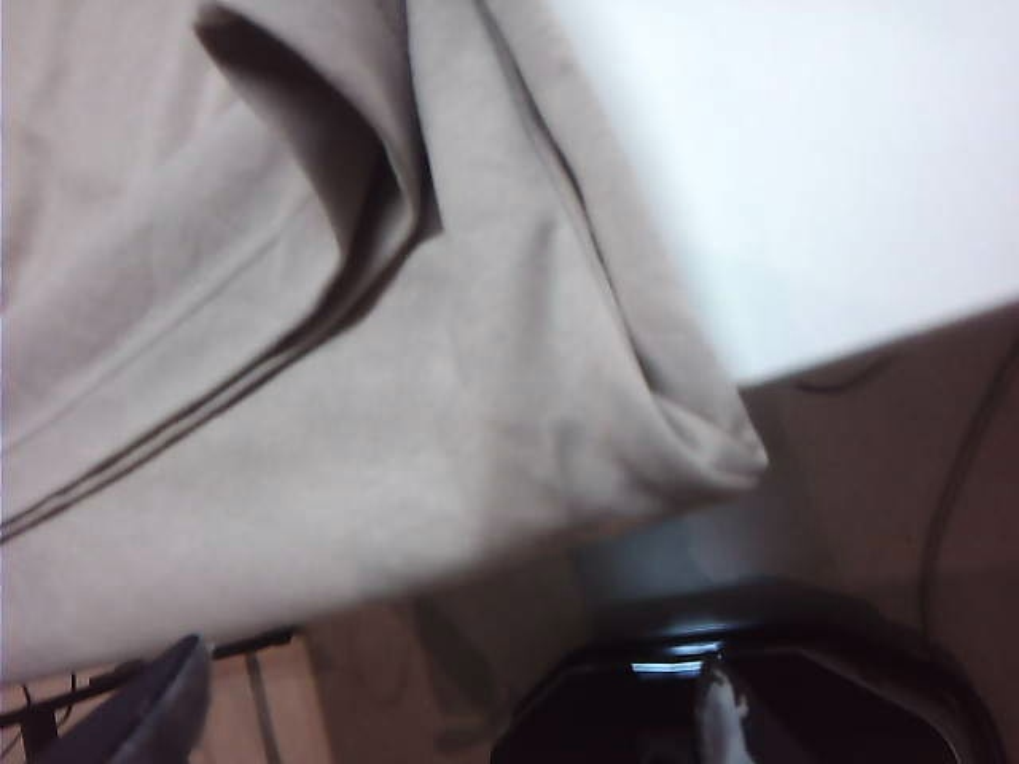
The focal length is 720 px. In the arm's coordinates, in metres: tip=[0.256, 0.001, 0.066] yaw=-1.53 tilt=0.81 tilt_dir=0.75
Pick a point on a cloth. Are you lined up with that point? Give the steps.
Cloth: at (352, 338)
Spot straight below the gripper: (953, 444)
Error right in the picture ≈ -0.056 m
Error up in the picture ≈ 0.047 m
Picture right, in the arm's axes = (cos(yaw), sin(yaw)) = (cos(-1.53), sin(-1.53)) = (0.041, -0.999)
Picture up, in the arm's axes = (-sin(yaw), cos(yaw)) = (0.999, 0.041)
Move = error right · picture right + error up · picture up = -0.056 · (0.041, -0.999) + 0.047 · (0.999, 0.041) = (0.045, 0.058) m
Target = tip + move = (0.256, 0.001) + (0.045, 0.058) = (0.301, 0.059) m
Length of the move = √(0.045² + 0.058²) = 0.073 m
Lined up (within 0.02 m)? 0.073 ≥ 0.02, so no
